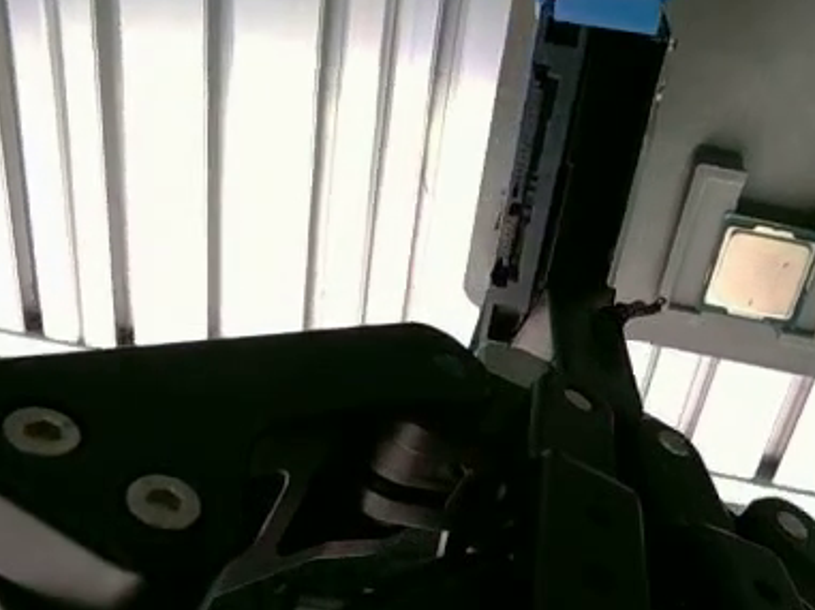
How wide is the processor chip at column 762, row 268, for grasping purposes?
=> 3.3 centimetres
How far off is the processor chip at column 762, row 268 from whoever took this picture?
=> 29.5 centimetres
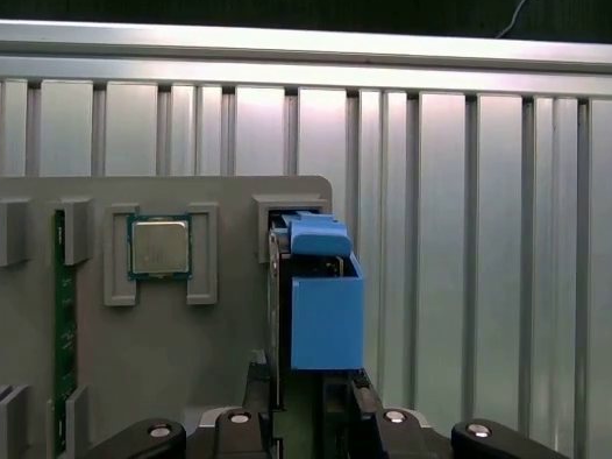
How far off is the processor chip at column 158, row 238 from whoever took this picture?
=> 26.6 centimetres
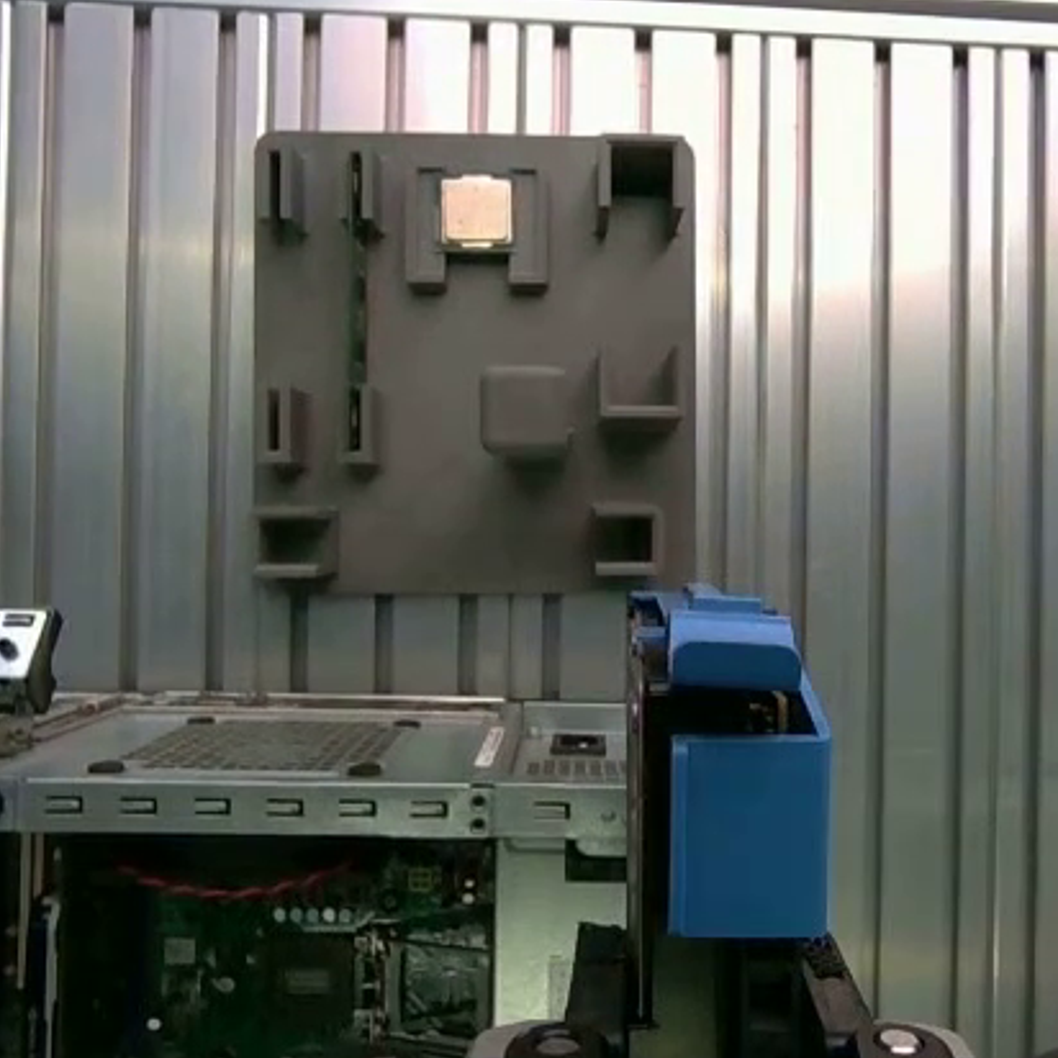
How far off is the motherboard at column 222, row 961 from whoever took this picture?
=> 45.8 centimetres
